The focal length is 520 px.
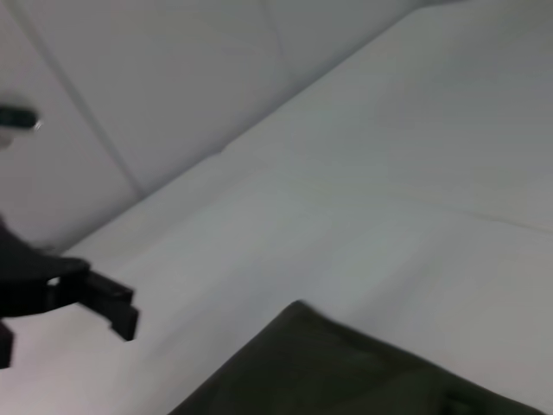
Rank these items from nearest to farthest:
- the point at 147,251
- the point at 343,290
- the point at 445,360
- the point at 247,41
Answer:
the point at 445,360, the point at 343,290, the point at 147,251, the point at 247,41

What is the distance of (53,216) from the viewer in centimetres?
85.9

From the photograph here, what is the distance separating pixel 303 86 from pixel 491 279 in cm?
71.2

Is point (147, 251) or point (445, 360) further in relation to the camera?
point (147, 251)

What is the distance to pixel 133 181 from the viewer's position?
91.5 centimetres

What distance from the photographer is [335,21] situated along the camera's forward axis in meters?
1.063

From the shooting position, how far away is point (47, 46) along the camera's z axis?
0.796 m

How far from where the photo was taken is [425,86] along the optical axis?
80.5 cm

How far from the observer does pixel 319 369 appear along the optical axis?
0.421 m

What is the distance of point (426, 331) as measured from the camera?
409 mm

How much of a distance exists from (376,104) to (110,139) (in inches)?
17.35

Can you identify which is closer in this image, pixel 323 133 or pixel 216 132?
pixel 323 133

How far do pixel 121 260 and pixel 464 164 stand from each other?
1.564 ft

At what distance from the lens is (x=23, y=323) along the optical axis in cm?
70.8

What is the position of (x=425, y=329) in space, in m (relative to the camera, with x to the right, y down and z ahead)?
(0.112, 0.095, 0.411)

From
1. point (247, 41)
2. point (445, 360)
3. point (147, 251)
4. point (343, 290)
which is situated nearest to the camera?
point (445, 360)

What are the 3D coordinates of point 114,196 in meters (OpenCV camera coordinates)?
(-0.287, -0.021, 0.904)

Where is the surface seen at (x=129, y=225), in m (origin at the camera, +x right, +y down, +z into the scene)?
(-0.245, 0.026, 0.845)

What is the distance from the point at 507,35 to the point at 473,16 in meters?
0.156

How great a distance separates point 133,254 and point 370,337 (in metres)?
0.430

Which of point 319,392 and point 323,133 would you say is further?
point 323,133

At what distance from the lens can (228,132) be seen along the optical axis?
99.2 centimetres

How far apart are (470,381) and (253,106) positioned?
74.3cm
